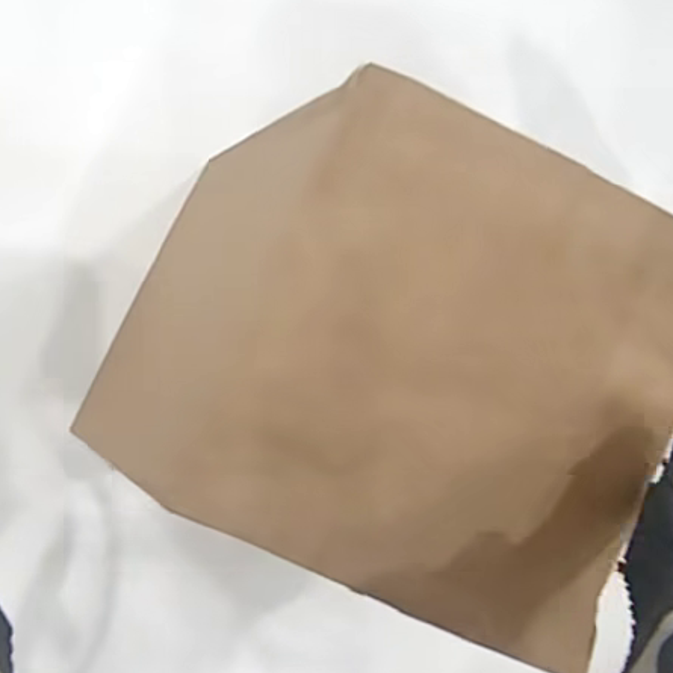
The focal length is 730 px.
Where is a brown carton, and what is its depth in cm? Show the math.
Pixel: (415, 392)
Edge pixels: (319, 574), (512, 130)
Span in the image = √((512 - 319)² + (574 - 130)²) = 484 px
Real span ≈ 7.6 cm
Distance = focal length · real span / span in the image = 730 · 7.6 / 484 = 11.5 cm
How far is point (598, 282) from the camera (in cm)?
11.7
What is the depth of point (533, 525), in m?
0.117
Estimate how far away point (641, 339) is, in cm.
11.9
